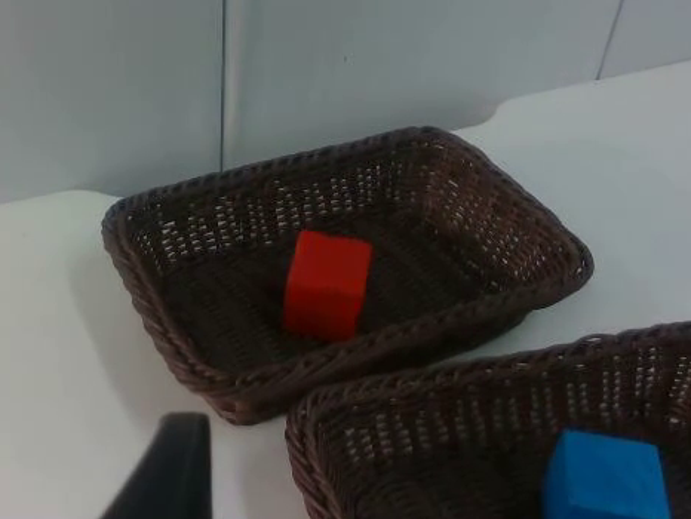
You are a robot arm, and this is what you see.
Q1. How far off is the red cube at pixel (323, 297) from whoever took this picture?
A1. 56.6 cm

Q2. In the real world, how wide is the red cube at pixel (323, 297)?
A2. 4.7 cm

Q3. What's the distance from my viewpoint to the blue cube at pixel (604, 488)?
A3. 46.2 cm

